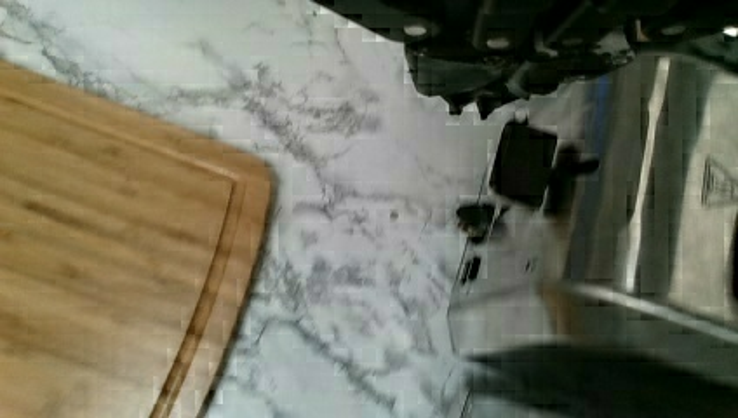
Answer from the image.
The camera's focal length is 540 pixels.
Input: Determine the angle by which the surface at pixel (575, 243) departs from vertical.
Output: 32 degrees
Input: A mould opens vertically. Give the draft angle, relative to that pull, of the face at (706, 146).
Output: 78 degrees
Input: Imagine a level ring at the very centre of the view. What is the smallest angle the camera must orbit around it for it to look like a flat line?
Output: 73 degrees
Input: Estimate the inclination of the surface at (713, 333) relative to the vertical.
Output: 71 degrees
